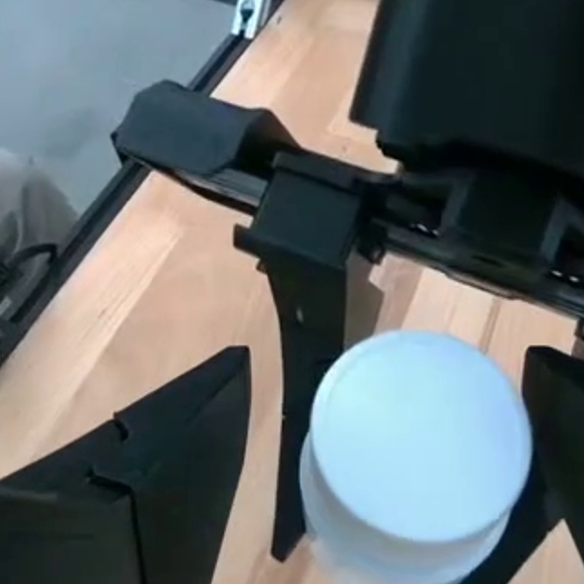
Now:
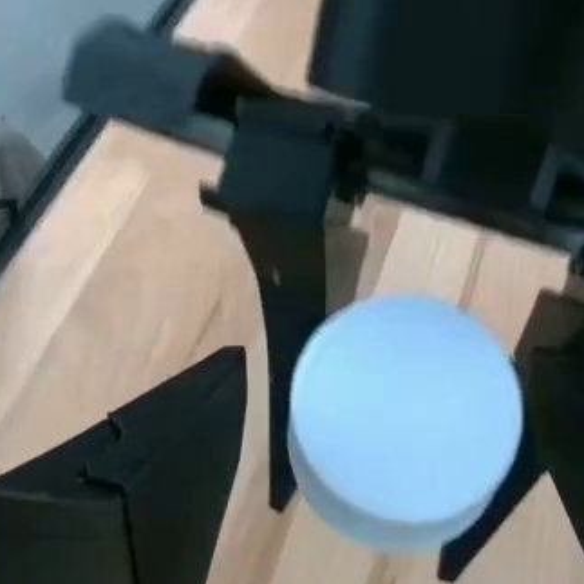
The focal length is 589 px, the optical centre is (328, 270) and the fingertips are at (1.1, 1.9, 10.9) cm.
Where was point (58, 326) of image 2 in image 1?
[91, 368]
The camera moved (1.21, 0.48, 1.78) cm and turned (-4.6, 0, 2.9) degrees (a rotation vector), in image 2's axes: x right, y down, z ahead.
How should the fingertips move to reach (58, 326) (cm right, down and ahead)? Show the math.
Same point in image 1: (91, 368)
Lens distortion: small
With the camera's turn undone = (91, 368) rotated by (4.6, 0, -2.9) degrees = (98, 332)
Parallax in x = 98 - 58 = 40 px
Pixels from centre = 98 - 328 = -230 px
Depth = (focal length · move right - pixels from centre · move ahead) / parallax = (589 · 1.21 - (-230) · 1.78) / 40 = (712.69 - (-409.4)) / 40 = 1122.09 / 40 = 28.1 cm
Right of the camera = (x - centre x) · depth / focal length = (58 - 328) · 28.1 / 589 = -12.9 cm
Down from the camera = (y - centre y) · depth / focal length = (326 - 270) · 28.1 / 589 = 2.7 cm
From the fingertips = (right, down, depth) - fingertips = (-12.9, 2.7, 28.1) - (1.1, 1.9, 10.9) = (-14.0, 0.8, 17.2) cm
Between the fingers? no
